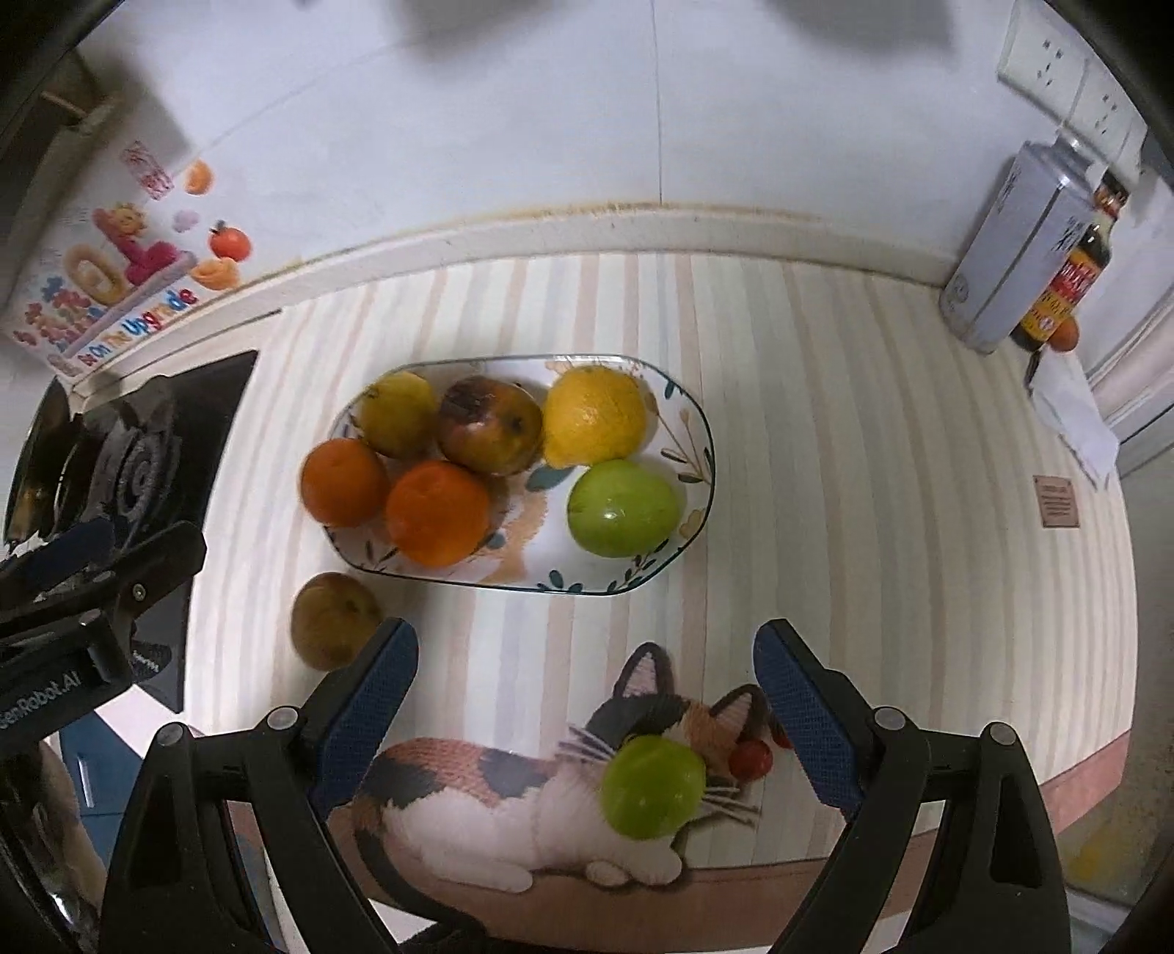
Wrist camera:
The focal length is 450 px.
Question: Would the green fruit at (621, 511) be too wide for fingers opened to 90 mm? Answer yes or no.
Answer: No.

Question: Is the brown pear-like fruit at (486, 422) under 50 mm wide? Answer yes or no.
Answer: No.

